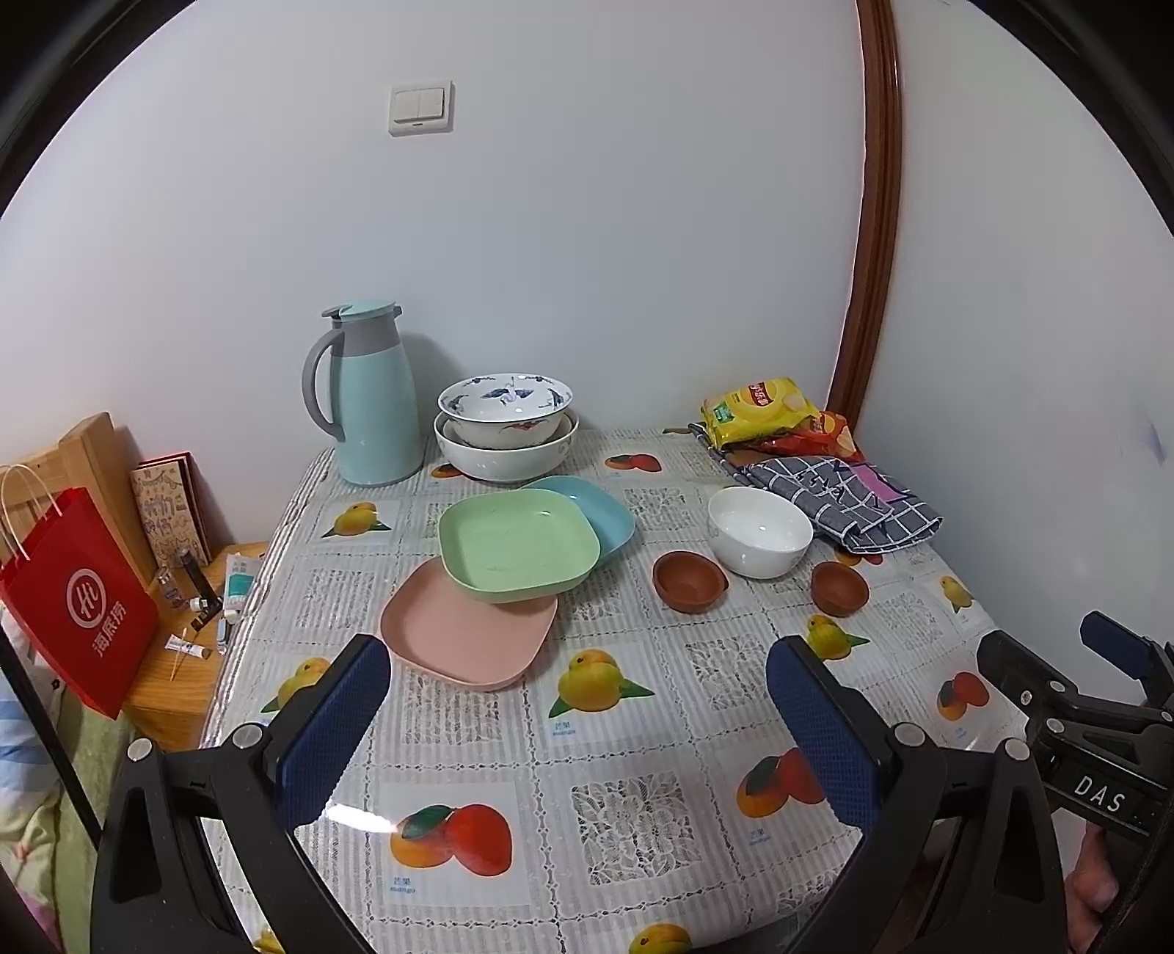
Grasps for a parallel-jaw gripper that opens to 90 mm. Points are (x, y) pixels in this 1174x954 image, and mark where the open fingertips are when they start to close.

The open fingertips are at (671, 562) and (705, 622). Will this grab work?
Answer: Yes

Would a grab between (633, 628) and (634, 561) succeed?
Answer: No

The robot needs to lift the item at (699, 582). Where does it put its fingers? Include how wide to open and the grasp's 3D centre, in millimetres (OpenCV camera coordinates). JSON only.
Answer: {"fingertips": [[645, 574], [726, 604]], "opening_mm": 87, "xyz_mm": [104, 77, 432]}

